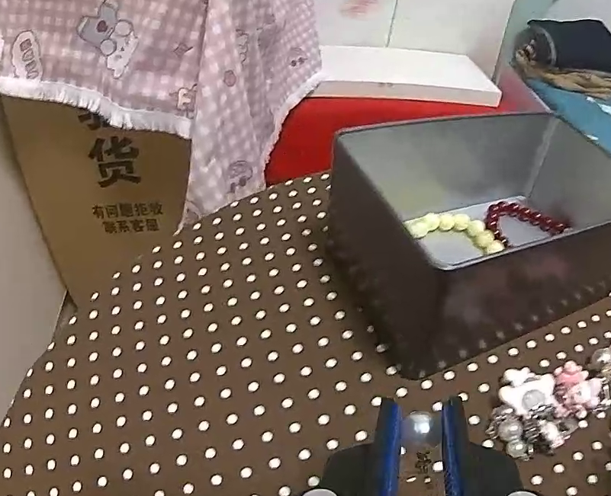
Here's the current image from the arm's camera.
Q: distance between point (318, 348) and point (580, 457)? [inches] A rough figure will do. Number only.

5

Would point (600, 65) be more than 20 in from the camera in this shot? Yes or no?

yes

So how far away from us is point (149, 219) in this picture? [inches] A rough figure will do. Number only.

36

Need depth of point (318, 348) from the camera. [inches] A rough figure will do. Number only.

8

What's the distance from my viewpoint to point (94, 353)? [inches] A rough figure will do. Number only.

8

Which sits further from the lens, point (76, 257) or point (315, 369)?

point (76, 257)

Say the depth of point (580, 457). [inches] A rough figure will do. Number only.

6

